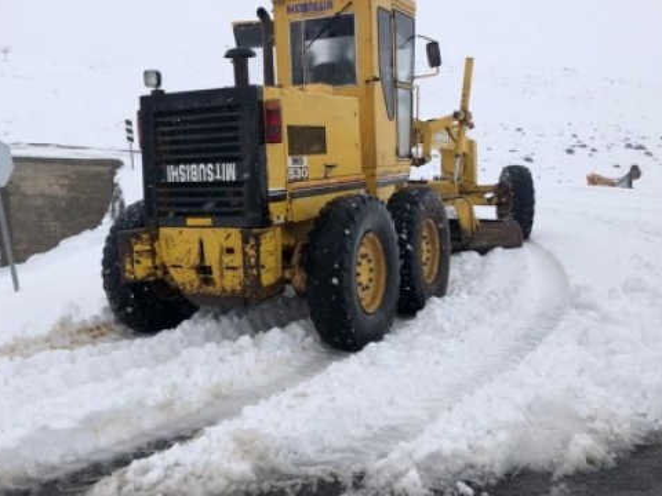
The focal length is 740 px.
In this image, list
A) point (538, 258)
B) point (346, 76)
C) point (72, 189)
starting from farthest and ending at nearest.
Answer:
point (72, 189), point (538, 258), point (346, 76)

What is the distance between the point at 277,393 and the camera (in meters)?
4.43

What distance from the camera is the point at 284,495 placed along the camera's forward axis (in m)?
3.25

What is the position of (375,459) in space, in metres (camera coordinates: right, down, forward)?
(0.21, 1.01, 3.52)

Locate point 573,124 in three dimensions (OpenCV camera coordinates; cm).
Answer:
(1000, -510, 3076)

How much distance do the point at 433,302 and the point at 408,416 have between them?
2.40m

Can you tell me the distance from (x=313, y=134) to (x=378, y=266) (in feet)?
3.72

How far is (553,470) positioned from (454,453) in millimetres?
449

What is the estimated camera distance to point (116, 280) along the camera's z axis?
19.2ft

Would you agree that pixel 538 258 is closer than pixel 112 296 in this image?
No

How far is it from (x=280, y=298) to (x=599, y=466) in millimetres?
3697

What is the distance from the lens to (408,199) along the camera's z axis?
6.43 metres

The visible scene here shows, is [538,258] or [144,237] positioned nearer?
[144,237]

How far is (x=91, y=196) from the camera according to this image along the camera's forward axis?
18631 mm

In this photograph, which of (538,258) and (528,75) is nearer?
(538,258)

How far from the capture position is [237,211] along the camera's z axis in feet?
17.0

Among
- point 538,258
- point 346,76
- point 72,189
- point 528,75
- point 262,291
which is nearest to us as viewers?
point 262,291

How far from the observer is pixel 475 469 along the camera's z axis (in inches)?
133

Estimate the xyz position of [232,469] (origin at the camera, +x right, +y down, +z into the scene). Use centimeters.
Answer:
(-45, 102, 337)

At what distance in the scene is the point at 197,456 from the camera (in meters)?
3.50

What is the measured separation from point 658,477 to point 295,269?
2.83 metres

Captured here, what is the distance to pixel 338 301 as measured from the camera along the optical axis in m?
5.06

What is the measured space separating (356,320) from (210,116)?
1.78 meters
